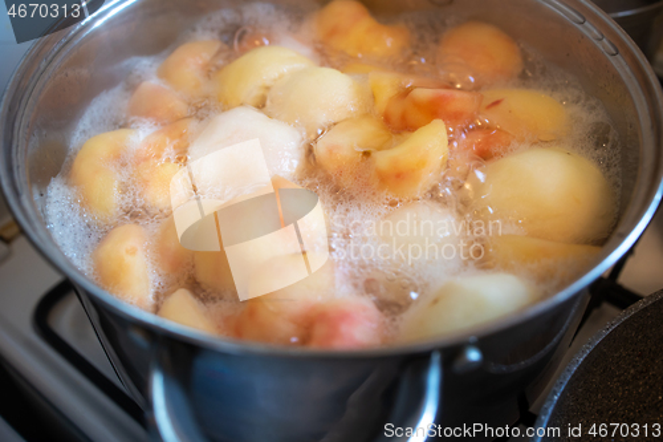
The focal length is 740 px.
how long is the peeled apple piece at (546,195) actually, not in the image 63 mm.
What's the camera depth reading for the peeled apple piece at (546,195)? 311 mm.
